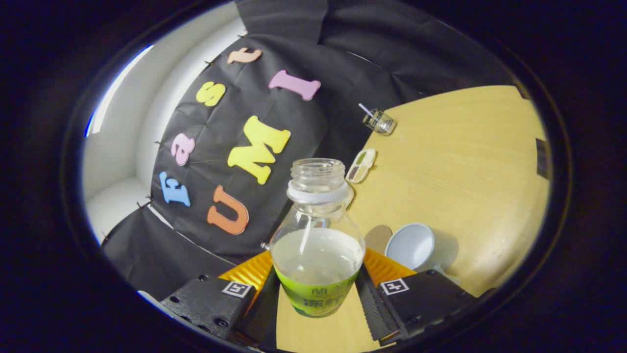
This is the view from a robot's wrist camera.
Question: What's the front-to-back distance from the brown round coaster at 377,237 to the straw at 366,109, relative to the camera? Spell it out.
Answer: twenty-eight centimetres

Question: Determine whether the spot at pixel 278,182 is positioned at a distance of less than 50 centimetres from the camera. (yes/no)
Answer: no

Question: The green label at 317,295 is how far from the camera? Spell it out.
Answer: eight centimetres

